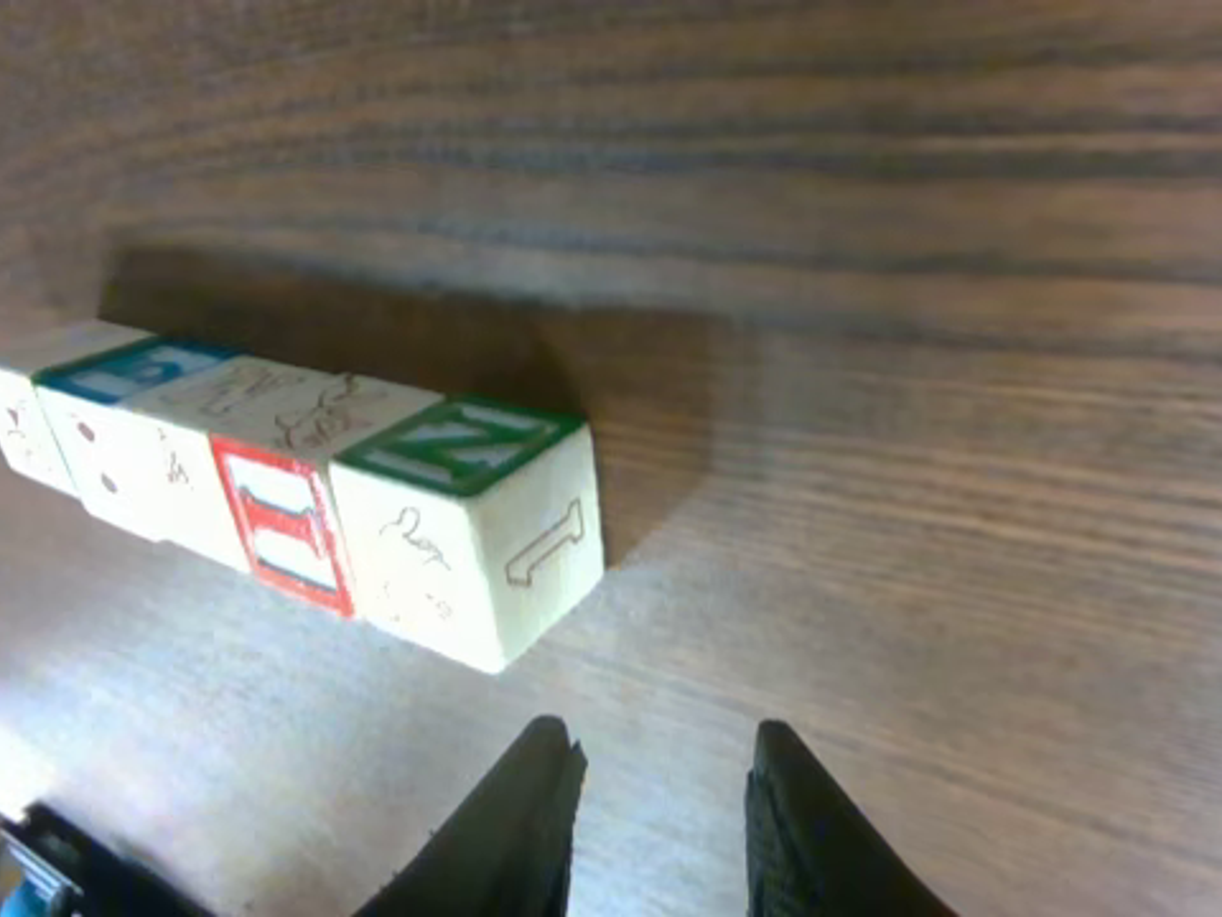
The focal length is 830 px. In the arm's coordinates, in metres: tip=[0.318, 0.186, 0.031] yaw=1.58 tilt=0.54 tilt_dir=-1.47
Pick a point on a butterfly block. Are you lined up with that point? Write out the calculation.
Butterfly block: pixel (467, 495)
Where the gripper would land: (793, 579)
Gap right in the image ≈ -0.038 m
Gap up in the image ≈ 0.017 m
Image right, in the arm's axes = (cos(yaw), sin(yaw)) = (cos(1.58), sin(1.58)) = (-0.009, 1.000)
Image up, in the arm's axes = (-sin(yaw), cos(yaw)) = (-1.000, -0.009)
Move = gap right * image right + gap up * image up = -0.038 * (-0.009, 1.000) + 0.017 * (-1.000, -0.009) = (-0.017, -0.038) m
Goal = tip + move = (0.318, 0.186) + (-0.017, -0.038) = (0.301, 0.148) m
Distance to move = sqrt((-0.017)^2 + (-0.038)^2) = 0.042 m
Lined up (within 0.02 m)? 0.042 >= 0.02, so no
